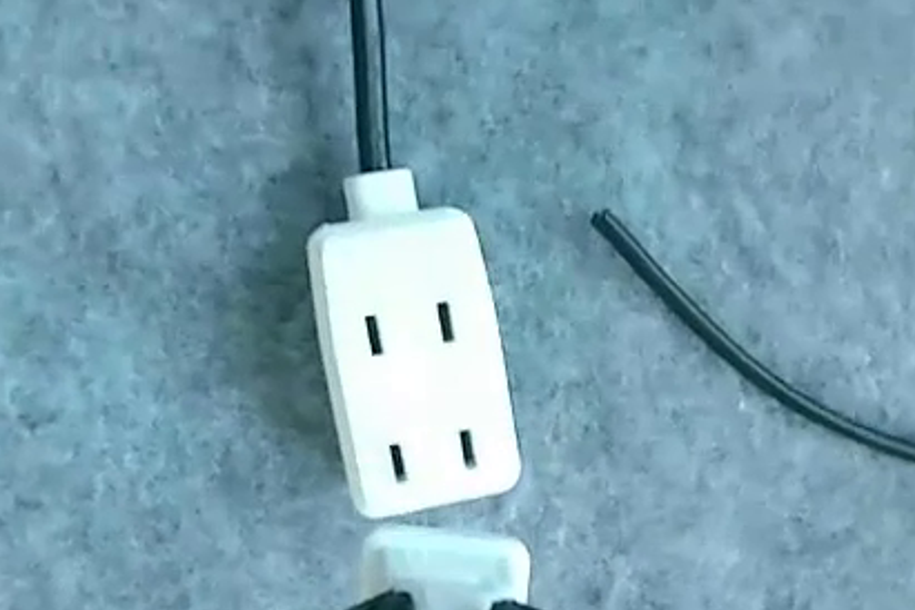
The outlet block has a width of 0.03 m.
In this photo, of the white two-prong plug and the outlet block, the more distant one is the outlet block.
Physically, the outlet block is about 0.06 m in length.
Taking depth into account, the outlet block located at (415,359) and the white two-prong plug located at (441,575) are 0.04 m apart.
